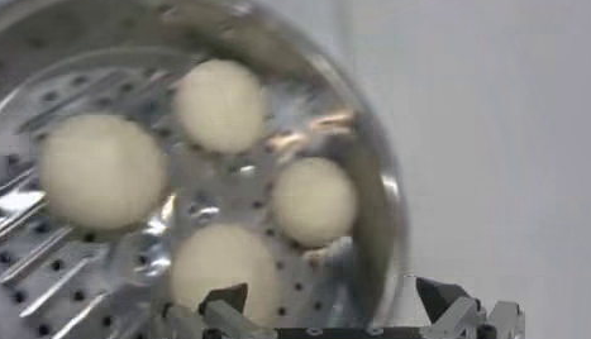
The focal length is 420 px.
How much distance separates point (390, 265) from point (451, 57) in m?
0.337

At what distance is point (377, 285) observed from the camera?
313 mm

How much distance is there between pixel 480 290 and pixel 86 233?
39.3 cm

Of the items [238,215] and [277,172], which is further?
[277,172]

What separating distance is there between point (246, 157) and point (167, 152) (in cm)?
6.5

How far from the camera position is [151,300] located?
0.277m

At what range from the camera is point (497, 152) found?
459mm

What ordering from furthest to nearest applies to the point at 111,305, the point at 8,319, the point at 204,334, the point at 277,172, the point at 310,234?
the point at 277,172
the point at 310,234
the point at 111,305
the point at 8,319
the point at 204,334

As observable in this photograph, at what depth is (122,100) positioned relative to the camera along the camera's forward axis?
328 mm

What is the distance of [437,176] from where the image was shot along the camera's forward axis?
0.528 m

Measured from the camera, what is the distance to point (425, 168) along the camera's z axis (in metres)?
0.546

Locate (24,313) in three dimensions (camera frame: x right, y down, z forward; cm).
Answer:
(-15.4, 8.2, 23.8)

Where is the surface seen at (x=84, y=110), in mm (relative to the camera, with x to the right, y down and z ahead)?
(-152, -42, 310)

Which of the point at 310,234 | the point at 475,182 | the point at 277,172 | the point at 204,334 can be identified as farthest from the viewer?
the point at 475,182

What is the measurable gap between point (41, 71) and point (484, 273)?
0.452 meters

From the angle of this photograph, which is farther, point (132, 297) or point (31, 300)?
point (132, 297)

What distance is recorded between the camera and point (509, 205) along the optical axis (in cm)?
43.7

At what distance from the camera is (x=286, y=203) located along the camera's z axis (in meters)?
0.334

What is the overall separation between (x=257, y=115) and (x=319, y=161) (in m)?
0.063

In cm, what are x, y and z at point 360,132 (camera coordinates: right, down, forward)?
(5.6, -3.2, 35.8)

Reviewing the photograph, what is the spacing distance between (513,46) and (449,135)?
12.2 cm

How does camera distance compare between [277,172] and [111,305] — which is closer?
[111,305]

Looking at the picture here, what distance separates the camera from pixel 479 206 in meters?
0.469
